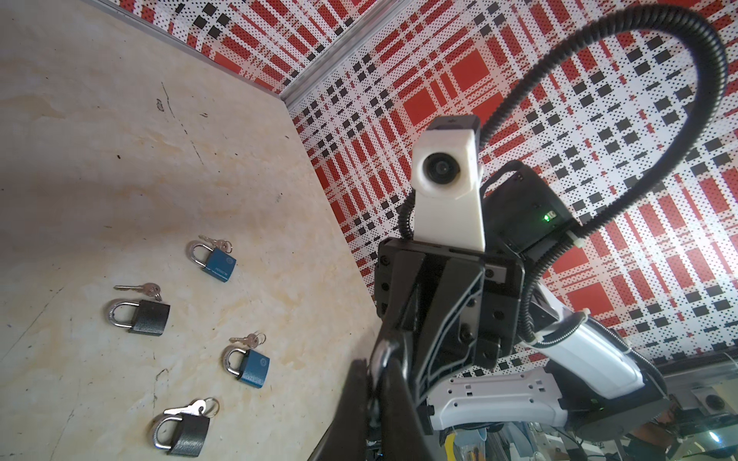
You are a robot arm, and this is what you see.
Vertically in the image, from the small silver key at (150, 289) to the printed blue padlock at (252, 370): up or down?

down

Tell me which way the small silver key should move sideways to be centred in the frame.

right

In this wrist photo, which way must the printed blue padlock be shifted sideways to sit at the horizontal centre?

right

